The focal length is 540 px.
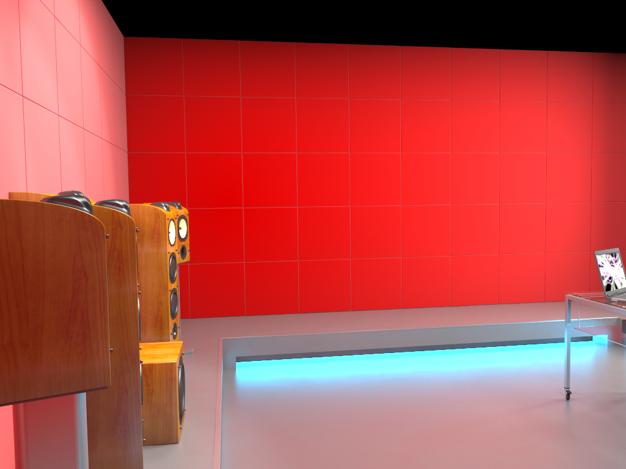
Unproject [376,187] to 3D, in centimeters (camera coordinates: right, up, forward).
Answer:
(60, 45, 513)

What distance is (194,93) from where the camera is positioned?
482 cm

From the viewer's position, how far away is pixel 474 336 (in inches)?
178

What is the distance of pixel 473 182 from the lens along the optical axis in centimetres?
529

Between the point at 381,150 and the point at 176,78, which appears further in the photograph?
the point at 381,150

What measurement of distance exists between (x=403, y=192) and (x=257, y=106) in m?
1.59

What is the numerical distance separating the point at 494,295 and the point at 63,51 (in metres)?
4.31

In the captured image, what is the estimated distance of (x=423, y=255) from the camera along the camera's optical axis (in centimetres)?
524

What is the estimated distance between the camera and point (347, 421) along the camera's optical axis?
3.17 metres

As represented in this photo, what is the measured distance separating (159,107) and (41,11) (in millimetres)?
2218

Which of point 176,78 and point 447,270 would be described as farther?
point 447,270

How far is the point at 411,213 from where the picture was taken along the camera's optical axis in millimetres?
5201

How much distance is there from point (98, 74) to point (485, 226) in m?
3.70

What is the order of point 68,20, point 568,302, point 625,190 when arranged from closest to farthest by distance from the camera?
point 68,20 < point 568,302 < point 625,190

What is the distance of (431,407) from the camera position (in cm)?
338

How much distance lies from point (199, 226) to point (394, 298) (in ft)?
6.44

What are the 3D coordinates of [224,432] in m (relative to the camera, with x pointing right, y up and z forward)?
(-0.50, -1.11, 3.05)

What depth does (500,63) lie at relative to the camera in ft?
17.3

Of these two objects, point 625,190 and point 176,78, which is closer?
point 176,78

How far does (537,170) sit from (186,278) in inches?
140

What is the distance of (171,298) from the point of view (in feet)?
10.2

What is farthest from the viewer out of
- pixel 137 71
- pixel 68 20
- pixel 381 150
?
pixel 381 150

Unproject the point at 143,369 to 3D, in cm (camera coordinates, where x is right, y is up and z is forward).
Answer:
(-72, -57, 230)
